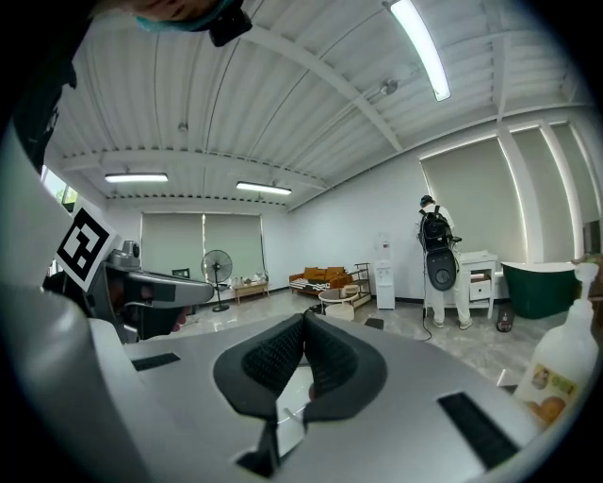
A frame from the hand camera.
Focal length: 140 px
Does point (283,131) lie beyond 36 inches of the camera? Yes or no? Yes
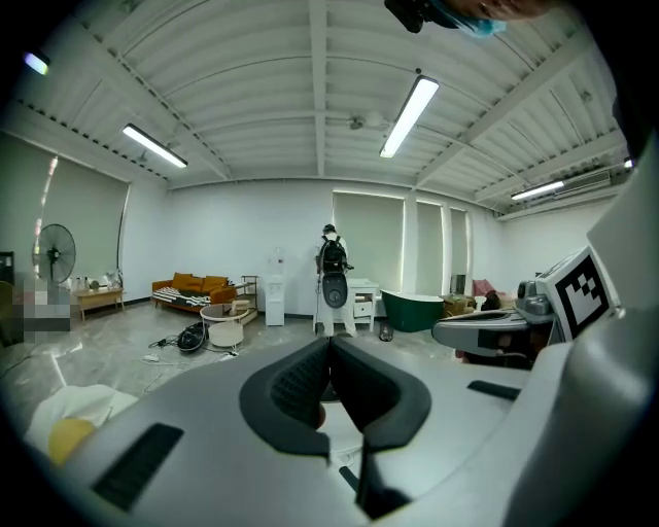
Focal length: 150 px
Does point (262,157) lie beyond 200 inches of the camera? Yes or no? No
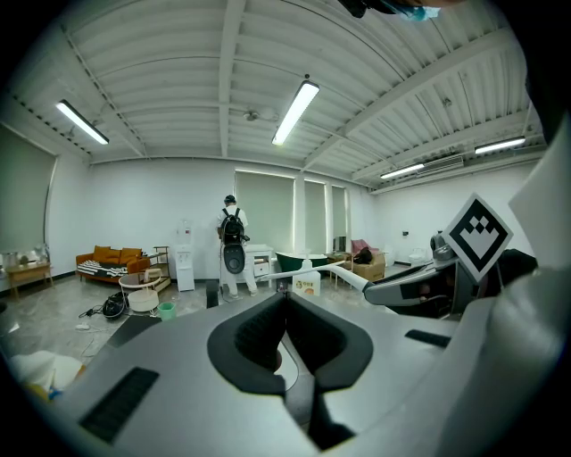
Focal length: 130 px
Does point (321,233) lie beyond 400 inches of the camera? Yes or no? No
